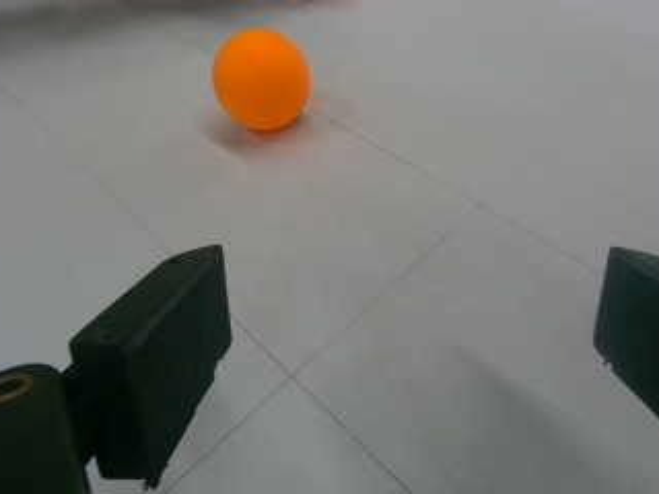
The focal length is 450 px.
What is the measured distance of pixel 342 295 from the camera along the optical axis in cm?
14.4

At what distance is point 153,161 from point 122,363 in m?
0.150

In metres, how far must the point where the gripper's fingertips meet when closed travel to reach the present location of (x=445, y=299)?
0.035

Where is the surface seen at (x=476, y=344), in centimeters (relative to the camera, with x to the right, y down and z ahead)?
(4.4, 2.9, 12.9)

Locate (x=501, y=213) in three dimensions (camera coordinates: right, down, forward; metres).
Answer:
(0.064, -0.013, 0.161)

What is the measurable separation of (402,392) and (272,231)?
0.074m

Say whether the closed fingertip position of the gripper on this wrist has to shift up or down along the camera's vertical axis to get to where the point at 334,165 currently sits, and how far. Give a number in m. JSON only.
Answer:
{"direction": "up", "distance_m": 0.040}

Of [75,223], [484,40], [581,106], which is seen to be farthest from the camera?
[484,40]

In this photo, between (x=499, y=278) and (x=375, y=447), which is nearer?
(x=375, y=447)

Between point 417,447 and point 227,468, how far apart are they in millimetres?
48

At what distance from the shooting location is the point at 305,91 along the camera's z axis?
187 mm

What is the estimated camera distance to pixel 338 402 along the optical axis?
0.122 m

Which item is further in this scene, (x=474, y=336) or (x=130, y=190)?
(x=130, y=190)

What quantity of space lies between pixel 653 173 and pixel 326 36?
0.185 metres

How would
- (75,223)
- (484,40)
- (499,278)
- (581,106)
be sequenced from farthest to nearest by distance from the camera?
(484,40) → (581,106) → (75,223) → (499,278)

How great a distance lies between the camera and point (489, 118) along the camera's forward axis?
19.7 cm

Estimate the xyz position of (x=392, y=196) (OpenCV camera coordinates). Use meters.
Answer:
(0.024, -0.019, 0.171)

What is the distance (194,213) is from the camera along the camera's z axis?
0.571 feet

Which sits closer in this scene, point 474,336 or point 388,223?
point 474,336

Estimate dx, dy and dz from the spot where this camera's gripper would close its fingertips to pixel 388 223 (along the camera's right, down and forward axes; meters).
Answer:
(0.003, -0.015, 0.051)

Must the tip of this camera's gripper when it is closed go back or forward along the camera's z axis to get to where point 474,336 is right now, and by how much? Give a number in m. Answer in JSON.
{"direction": "forward", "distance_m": 0.019}

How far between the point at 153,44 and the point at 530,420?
27.1cm

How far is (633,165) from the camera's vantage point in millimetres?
171

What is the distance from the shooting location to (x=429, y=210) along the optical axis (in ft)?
0.539

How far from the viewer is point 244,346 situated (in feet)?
0.445

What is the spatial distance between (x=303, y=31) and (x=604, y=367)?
235 millimetres

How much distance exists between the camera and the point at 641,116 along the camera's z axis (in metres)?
0.191
